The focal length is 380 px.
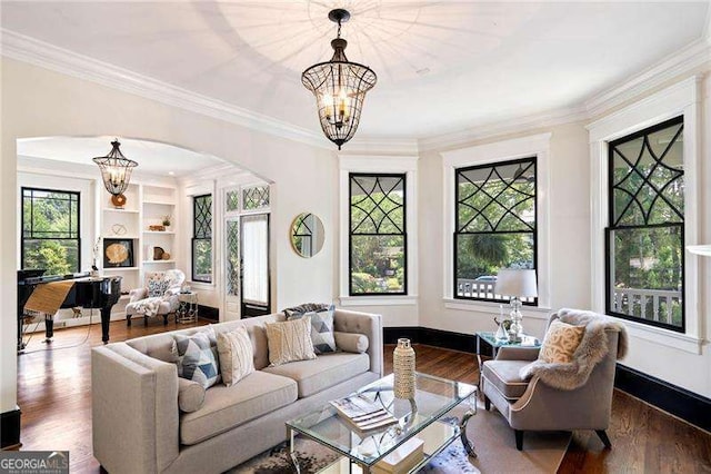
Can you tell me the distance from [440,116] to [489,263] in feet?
6.51

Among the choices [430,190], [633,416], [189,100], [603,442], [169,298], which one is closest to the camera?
[603,442]

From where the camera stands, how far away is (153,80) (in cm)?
346

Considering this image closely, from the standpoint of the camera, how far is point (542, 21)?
260 centimetres

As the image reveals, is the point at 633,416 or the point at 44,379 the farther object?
the point at 44,379

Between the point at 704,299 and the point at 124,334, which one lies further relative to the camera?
the point at 124,334

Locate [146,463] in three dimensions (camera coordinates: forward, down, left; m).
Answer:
(2.04, 1.21, 1.12)

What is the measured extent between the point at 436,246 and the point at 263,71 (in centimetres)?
326

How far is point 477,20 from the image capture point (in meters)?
2.56

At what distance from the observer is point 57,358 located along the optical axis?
4852mm

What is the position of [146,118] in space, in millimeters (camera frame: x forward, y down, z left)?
(3521, -1086, 1923)

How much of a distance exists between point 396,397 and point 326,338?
113cm

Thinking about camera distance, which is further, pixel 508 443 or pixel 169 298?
pixel 169 298

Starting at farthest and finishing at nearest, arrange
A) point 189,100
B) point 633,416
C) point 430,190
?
1. point 430,190
2. point 189,100
3. point 633,416

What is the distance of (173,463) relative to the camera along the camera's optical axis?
2115 millimetres

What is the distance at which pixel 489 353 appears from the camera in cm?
496

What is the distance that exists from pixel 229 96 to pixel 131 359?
2.65 metres

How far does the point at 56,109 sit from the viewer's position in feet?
9.79

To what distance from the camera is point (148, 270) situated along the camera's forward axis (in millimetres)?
7844

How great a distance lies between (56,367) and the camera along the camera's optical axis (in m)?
4.49

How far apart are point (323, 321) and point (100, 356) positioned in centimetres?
179

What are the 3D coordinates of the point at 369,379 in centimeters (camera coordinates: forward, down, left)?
(355, 132, -13)

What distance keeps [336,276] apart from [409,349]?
117 inches
